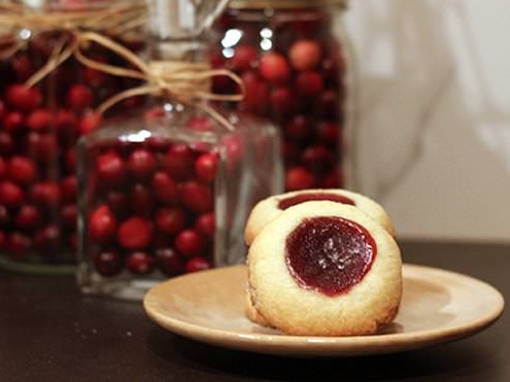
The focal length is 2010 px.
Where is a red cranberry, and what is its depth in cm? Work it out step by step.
Pixel: (102, 226)
Endpoints: (102, 205), (102, 243)
Apparent size = 243 - 205 = 38 px
Physical size ≈ 1.9 cm
Distance from the camera = focal length * physical size / apparent size = 2010 * 1.9 / 38 = 100.5 cm
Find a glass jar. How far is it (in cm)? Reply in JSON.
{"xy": [40, 115], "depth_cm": 109.0}
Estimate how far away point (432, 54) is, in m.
1.177
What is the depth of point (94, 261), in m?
1.029
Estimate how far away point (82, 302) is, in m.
1.023
